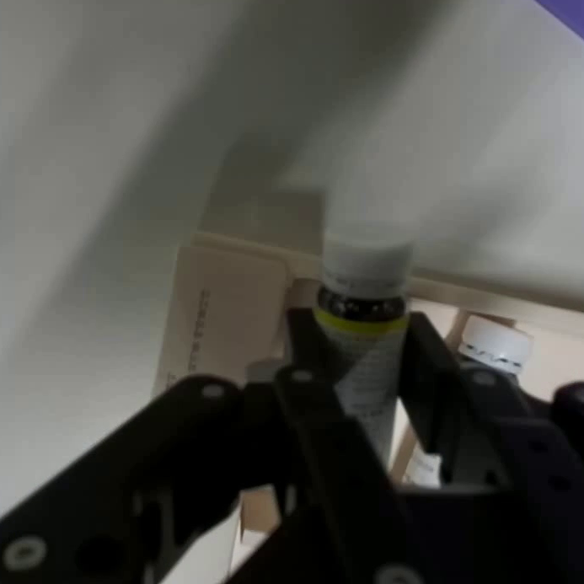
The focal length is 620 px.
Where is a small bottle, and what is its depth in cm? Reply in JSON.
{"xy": [362, 308], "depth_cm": 15.1}
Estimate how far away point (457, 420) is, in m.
0.123
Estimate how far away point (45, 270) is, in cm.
21.6
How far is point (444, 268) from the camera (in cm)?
22.3
